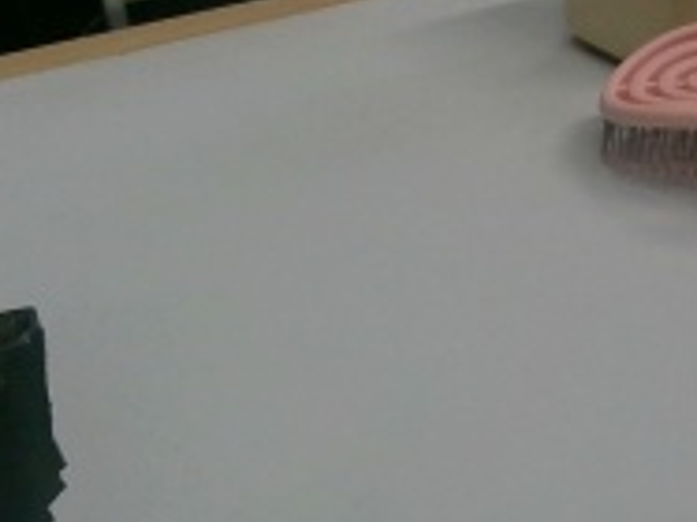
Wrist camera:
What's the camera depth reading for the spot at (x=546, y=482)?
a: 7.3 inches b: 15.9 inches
a
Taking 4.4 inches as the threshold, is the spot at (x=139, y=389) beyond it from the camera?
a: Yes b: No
a
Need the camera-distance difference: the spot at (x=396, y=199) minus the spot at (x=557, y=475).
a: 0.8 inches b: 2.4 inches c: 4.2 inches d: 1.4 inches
c
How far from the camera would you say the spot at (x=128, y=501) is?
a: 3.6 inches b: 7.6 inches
b
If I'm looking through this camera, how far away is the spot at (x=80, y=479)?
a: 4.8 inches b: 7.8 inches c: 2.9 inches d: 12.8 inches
b
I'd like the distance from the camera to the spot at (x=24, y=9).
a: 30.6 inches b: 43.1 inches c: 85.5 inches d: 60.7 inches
d
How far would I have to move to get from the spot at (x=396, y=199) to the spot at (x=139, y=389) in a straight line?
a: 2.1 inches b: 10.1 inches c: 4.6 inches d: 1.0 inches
c
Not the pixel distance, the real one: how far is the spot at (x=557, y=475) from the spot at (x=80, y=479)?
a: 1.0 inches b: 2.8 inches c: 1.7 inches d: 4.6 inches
d
